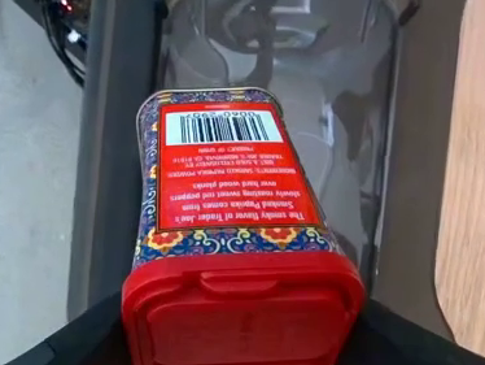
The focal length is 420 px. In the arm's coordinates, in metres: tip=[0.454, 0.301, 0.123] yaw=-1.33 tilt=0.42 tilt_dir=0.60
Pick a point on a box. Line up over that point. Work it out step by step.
Box: pixel (231, 247)
Spot straight below the gripper: (235, 311)
Offset right in the picture ≈ 0.002 m
Offset up in the picture ≈ 0.016 m
Picture right, in the arm's axes = (cos(yaw), sin(yaw)) = (cos(-1.33), sin(-1.33)) = (0.238, -0.971)
Picture up, in the arm's axes = (-sin(yaw), cos(yaw)) = (0.971, 0.238)
Move = offset right × picture right + offset up × picture up = 0.002 × (0.238, -0.971) + 0.016 × (0.971, 0.238) = (0.016, 0.002) m
New position = tip + move = (0.454, 0.301) + (0.016, 0.002) = (0.470, 0.303) m
Length of the move = √(0.016² + 0.002²) = 0.016 m
Lined up before the move (within 0.02 m)? 0.016 < 0.02, so yes
